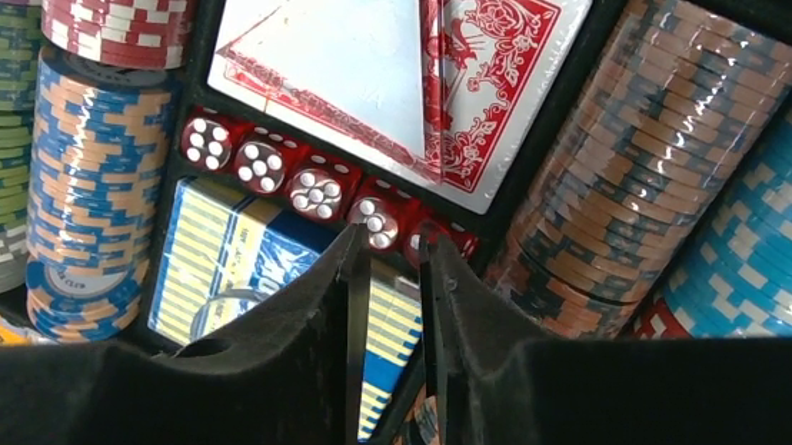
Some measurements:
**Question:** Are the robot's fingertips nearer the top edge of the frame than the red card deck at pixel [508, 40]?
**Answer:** No.

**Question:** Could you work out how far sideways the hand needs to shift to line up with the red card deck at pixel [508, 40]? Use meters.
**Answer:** Right: 0.028 m.

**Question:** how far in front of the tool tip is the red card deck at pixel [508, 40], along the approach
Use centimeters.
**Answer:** 3.4 cm.

